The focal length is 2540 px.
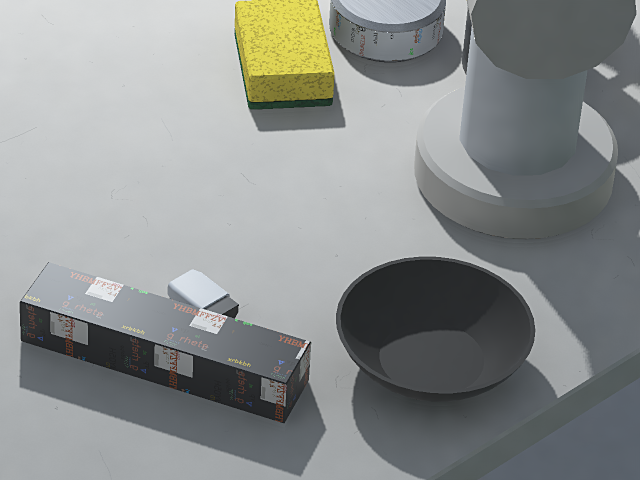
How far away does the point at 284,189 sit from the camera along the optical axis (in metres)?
1.75

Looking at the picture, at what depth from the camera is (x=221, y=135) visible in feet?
5.88

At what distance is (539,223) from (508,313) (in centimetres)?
10.1

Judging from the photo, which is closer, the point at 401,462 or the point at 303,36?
the point at 401,462

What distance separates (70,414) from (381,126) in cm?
35.8

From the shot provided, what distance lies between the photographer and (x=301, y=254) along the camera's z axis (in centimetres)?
170.0

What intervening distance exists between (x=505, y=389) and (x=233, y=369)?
0.583 ft

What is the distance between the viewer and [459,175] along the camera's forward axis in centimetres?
171.6

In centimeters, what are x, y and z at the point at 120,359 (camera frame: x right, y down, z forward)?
(-12.5, 7.5, 159.9)

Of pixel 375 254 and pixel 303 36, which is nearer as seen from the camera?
pixel 375 254

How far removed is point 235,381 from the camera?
1.57 meters

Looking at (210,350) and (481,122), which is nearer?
(210,350)

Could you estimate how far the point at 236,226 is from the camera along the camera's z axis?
171.8 centimetres

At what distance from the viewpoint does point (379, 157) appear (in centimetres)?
178.1

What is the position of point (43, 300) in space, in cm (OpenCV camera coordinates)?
(-17.4, 3.8, 160.2)

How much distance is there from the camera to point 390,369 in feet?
5.30

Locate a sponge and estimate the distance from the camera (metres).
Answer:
[283, 54], 1.816 metres

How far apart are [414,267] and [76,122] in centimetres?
29.1

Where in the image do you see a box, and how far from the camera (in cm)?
(165, 342), 157.9 cm
